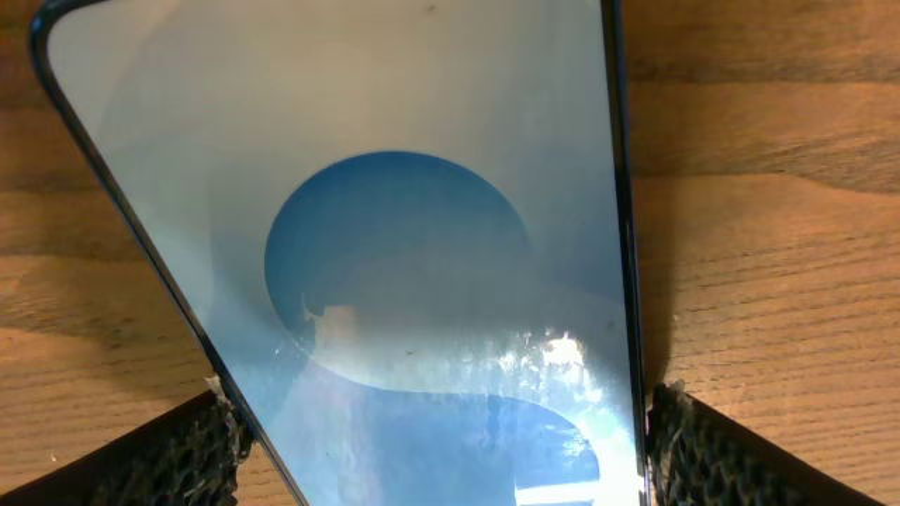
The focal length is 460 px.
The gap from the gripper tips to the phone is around 5.7 centimetres.
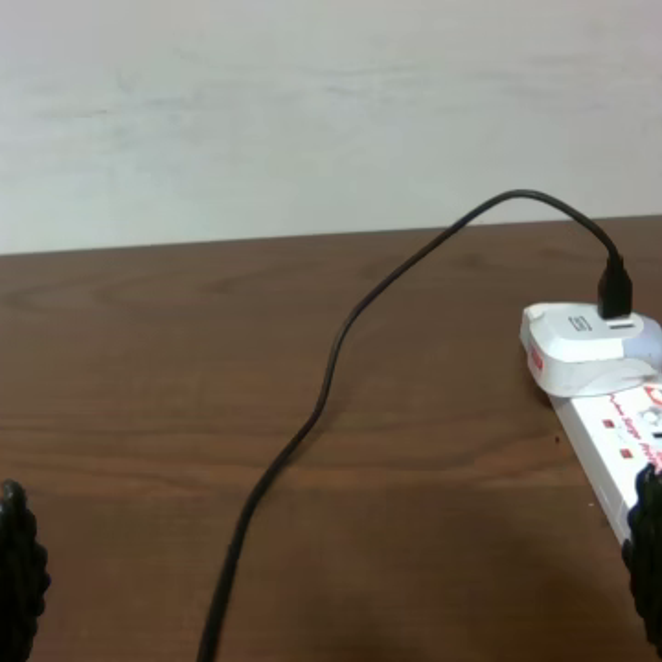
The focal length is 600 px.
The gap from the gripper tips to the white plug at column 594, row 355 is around 26.6 centimetres.
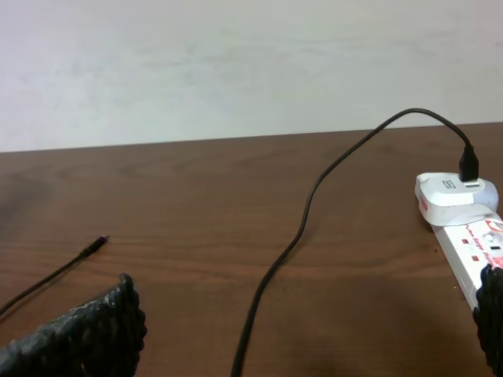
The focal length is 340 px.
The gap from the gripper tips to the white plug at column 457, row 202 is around 26.6 centimetres.
